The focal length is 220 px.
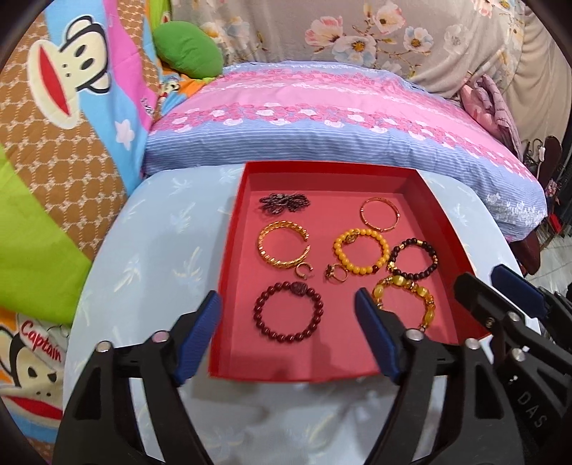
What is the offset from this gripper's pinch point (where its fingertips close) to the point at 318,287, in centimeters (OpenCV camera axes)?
(3.2, 1.9, 8.1)

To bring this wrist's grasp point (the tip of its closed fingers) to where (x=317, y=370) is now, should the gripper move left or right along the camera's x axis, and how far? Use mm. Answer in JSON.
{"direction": "right", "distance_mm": 28}

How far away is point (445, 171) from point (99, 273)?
646 millimetres

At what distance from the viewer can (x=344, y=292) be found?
0.679 ft

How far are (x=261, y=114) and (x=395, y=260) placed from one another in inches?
14.65

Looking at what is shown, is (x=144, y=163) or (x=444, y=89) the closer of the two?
(x=144, y=163)

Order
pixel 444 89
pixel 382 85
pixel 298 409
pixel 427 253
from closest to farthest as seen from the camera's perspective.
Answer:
pixel 298 409 → pixel 427 253 → pixel 382 85 → pixel 444 89

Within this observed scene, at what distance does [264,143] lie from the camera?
370mm

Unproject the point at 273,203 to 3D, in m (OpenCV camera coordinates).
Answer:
(-0.015, -0.035, 0.264)

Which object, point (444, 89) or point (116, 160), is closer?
point (116, 160)

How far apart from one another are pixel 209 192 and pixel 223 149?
0.12 metres

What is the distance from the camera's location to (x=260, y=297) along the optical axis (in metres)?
0.20

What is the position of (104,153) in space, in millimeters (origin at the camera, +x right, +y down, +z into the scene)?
(-282, -122, 238)

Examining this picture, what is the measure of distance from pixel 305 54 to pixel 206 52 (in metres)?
0.49

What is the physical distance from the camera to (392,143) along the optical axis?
1.185 feet

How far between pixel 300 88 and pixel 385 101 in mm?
268

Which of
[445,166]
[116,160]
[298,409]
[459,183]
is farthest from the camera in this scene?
[445,166]

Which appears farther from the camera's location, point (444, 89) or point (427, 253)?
point (444, 89)

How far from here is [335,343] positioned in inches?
6.86

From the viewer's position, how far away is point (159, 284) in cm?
21.0

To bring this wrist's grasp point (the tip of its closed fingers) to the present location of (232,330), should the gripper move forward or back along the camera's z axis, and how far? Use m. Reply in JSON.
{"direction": "forward", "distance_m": 0.050}

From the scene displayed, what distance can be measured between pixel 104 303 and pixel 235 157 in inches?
12.67

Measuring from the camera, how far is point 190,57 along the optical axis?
537mm

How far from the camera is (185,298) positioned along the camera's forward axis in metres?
0.20

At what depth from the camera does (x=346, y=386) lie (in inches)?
5.85

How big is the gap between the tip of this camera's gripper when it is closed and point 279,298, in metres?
0.08

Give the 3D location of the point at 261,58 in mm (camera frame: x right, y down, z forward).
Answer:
(-120, -853, 825)
